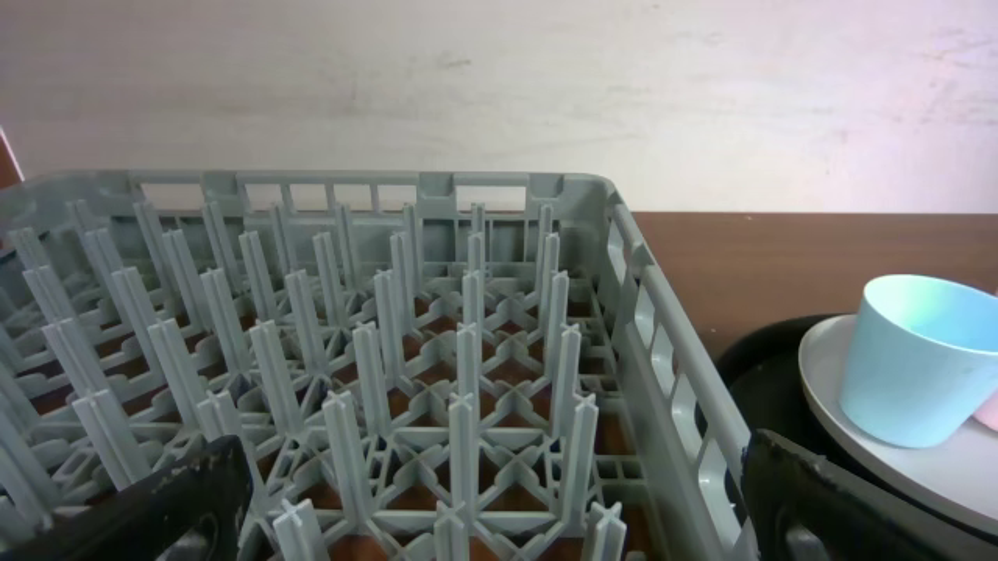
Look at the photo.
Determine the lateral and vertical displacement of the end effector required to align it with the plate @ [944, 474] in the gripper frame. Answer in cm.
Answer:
The gripper should go 25.8cm right and 15.6cm down.
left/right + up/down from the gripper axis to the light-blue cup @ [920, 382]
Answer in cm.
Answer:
Move 22.9cm right and 9.7cm down.
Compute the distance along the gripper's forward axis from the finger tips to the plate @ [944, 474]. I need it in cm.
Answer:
Approximately 14.1cm.
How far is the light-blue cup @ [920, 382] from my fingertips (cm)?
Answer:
About 29.1cm from the light-blue cup @ [920, 382].
